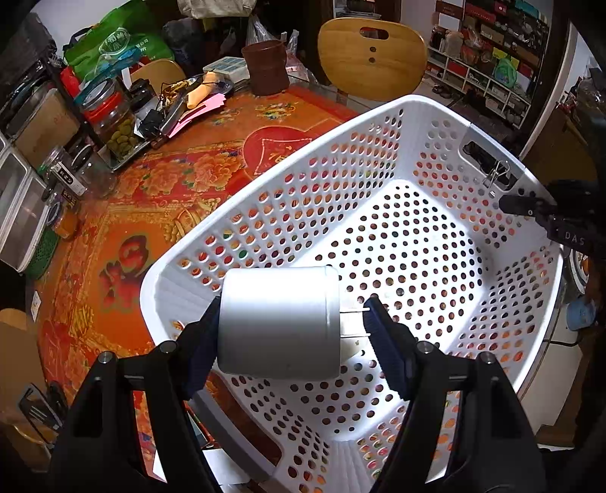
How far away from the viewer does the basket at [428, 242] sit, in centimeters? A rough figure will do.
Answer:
24 centimeters
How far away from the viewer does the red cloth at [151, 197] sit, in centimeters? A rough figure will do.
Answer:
34 centimeters
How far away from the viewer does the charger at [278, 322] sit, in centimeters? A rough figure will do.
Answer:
9 centimeters
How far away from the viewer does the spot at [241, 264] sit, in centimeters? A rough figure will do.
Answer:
18 centimeters
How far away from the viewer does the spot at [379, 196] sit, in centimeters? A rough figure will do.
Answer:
27 centimeters
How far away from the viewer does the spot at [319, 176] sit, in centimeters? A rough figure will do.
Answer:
18 centimeters
